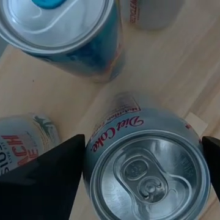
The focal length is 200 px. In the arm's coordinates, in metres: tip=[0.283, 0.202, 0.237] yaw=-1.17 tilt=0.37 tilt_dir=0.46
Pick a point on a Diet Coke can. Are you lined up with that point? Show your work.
Diet Coke can: at (145, 177)
Where the gripper would land: (148, 146)
Offset right in the image ≈ -0.003 m
Offset up in the image ≈ -0.010 m
Image right, in the arm's axes = (cos(yaw), sin(yaw)) = (cos(-1.17), sin(-1.17)) = (0.390, -0.921)
Image up, in the arm's axes = (-sin(yaw), cos(yaw)) = (0.921, 0.390)
Move = offset right · image right + offset up · image up = -0.003 · (0.390, -0.921) + (-0.010) · (0.921, 0.390) = (-0.010, -0.001) m
New position = tip + move = (0.283, 0.202) + (-0.010, -0.001) = (0.273, 0.201) m
Distance to move = √((-0.010)² + (-0.001)²) = 0.010 m
Lined up (within 0.02 m)? 0.010 < 0.02, so yes
